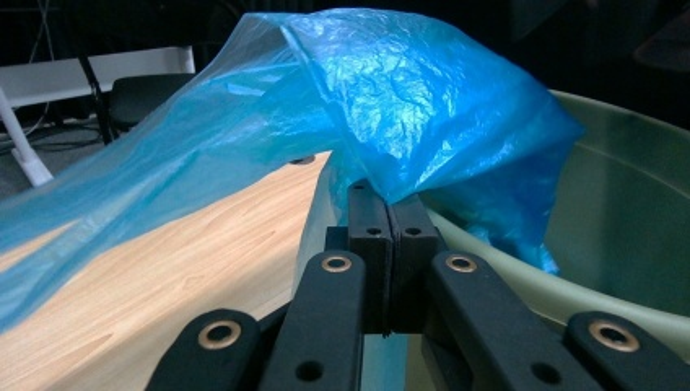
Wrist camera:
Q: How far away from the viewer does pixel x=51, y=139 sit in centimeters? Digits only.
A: 168.2
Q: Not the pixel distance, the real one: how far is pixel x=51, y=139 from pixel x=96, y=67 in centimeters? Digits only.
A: 44.8
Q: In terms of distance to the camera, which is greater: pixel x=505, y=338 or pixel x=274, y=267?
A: pixel x=274, y=267
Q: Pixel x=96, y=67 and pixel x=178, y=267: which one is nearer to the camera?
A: pixel x=178, y=267
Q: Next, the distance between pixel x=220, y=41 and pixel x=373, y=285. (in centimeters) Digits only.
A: 107.2
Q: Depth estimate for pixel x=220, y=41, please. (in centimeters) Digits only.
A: 98.5
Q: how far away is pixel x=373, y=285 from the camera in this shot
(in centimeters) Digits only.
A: 8.0
